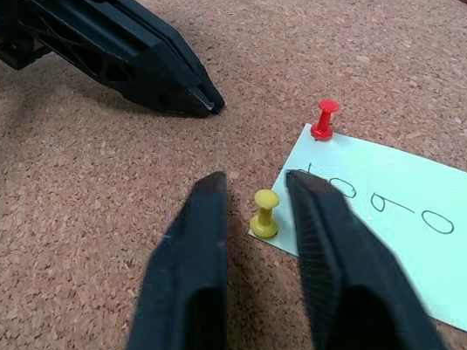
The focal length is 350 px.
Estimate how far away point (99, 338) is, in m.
0.084
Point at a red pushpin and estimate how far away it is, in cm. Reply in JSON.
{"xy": [323, 133], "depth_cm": 12.3}
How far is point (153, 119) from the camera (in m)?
0.137
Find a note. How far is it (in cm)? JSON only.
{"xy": [439, 216], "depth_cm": 10.2}
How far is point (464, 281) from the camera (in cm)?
8.9
